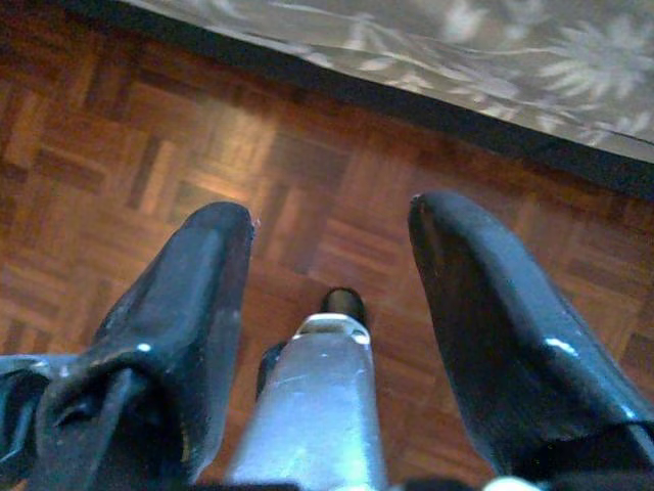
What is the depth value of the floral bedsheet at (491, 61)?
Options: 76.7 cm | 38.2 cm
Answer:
38.2 cm
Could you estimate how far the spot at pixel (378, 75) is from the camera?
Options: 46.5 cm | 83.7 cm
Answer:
46.5 cm
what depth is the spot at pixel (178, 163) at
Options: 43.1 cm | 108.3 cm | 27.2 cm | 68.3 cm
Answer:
68.3 cm
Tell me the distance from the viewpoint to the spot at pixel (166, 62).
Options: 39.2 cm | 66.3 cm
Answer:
66.3 cm
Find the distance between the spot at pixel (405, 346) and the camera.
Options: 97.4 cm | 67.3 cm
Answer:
67.3 cm
